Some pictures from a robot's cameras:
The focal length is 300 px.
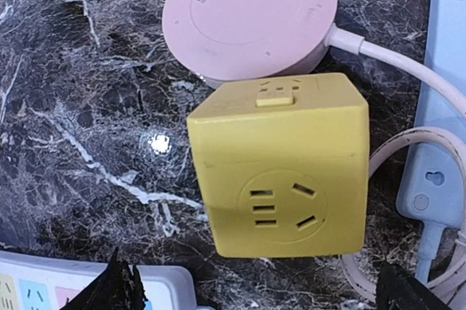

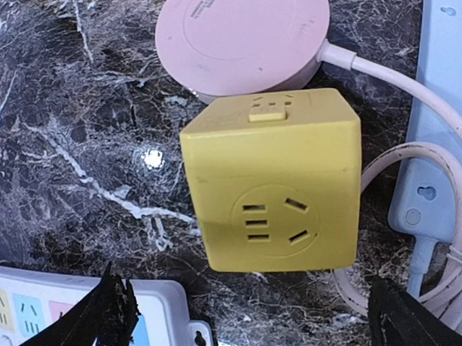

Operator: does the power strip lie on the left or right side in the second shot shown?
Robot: Left
